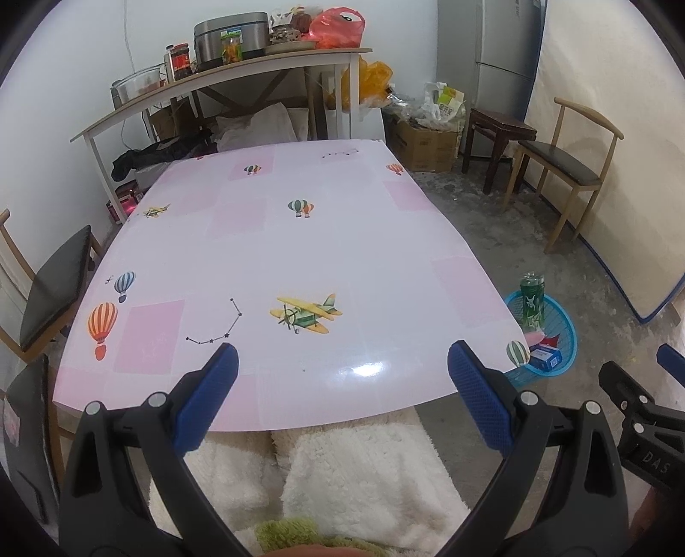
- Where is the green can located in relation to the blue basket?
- The green can is in the blue basket.
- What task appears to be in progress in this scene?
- No clear task is visible
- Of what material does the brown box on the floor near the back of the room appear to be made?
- Cardboard
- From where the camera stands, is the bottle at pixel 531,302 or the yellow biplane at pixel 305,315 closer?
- The yellow biplane
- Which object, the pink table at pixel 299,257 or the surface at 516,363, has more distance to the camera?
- The pink table at pixel 299,257
